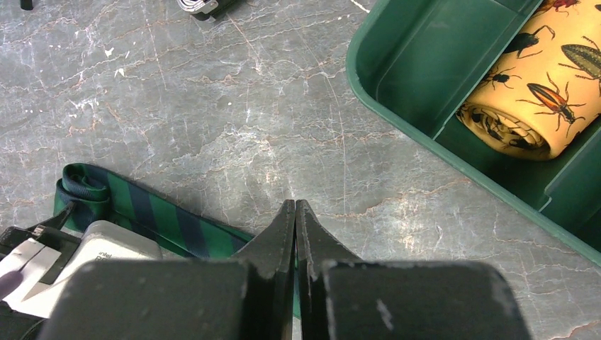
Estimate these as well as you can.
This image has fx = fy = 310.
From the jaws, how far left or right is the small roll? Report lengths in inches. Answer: 4.4 right
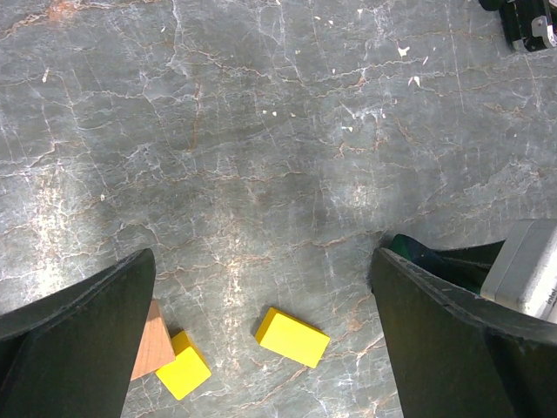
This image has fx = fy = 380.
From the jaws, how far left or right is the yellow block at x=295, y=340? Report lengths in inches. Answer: 0.9 right
